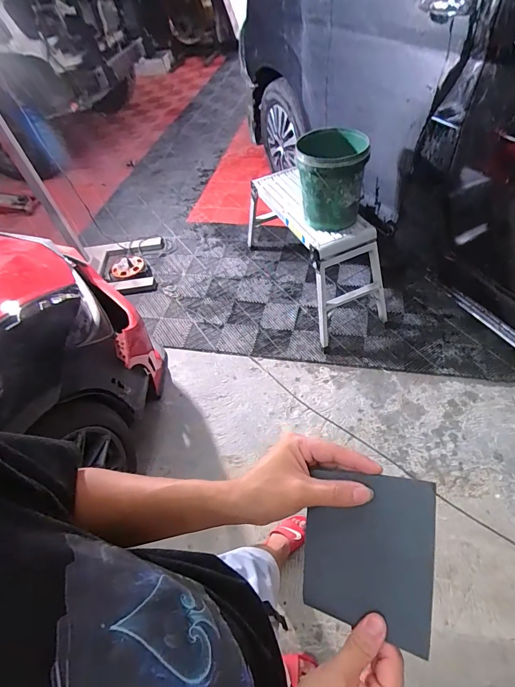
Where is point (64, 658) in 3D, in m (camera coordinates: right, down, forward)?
(-0.118, 0.194, 0.209)

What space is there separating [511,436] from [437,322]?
0.689m

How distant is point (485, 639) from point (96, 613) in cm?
130.6

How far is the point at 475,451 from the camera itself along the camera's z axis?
1.432 metres

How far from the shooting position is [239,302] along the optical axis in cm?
225.5

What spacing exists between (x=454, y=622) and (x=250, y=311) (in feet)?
5.660

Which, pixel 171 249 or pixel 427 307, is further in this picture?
pixel 171 249

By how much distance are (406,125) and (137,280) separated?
5.696ft

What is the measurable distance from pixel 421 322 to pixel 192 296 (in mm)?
1383

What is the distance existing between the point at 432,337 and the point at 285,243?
1201 millimetres

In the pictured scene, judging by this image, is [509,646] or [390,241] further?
[390,241]

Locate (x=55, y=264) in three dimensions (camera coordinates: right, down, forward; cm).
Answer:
(-82.4, -31.2, 160.9)

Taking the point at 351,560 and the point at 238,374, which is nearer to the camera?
the point at 351,560

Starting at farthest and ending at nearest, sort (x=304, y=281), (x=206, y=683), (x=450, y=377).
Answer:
(x=304, y=281) → (x=450, y=377) → (x=206, y=683)

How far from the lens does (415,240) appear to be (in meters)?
2.007

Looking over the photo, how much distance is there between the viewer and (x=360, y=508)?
302 mm

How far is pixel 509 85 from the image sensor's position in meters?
1.139

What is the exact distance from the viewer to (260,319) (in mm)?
2118

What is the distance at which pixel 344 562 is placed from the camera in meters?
0.300

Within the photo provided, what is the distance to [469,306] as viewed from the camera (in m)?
1.617

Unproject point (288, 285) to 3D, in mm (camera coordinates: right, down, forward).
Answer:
(209, -356, 2314)

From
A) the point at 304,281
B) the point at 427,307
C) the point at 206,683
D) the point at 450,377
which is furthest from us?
the point at 304,281

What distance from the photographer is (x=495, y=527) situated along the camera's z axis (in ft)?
4.012
